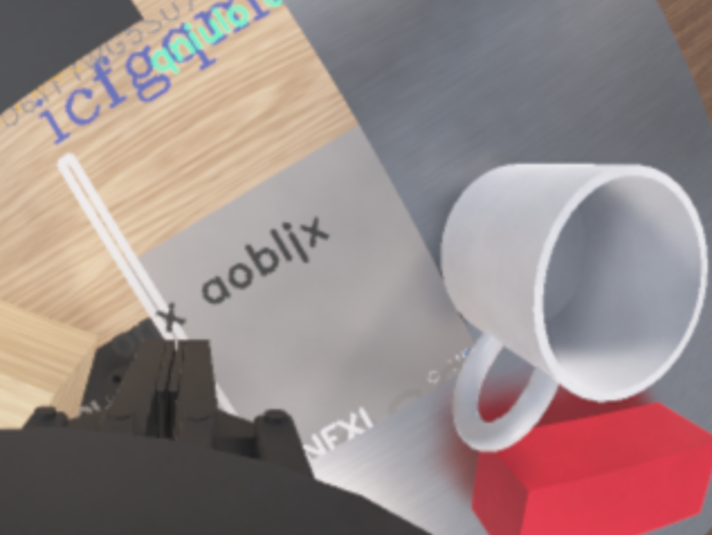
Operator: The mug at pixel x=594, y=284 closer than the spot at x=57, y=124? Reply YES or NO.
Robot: NO
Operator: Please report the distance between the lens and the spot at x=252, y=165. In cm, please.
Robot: 21.6
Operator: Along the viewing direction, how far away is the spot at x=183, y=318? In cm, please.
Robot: 22.0
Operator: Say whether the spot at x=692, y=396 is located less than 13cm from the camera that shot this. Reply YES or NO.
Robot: NO
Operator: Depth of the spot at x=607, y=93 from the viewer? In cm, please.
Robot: 24.7
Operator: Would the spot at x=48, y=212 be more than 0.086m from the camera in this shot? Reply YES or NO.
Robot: YES
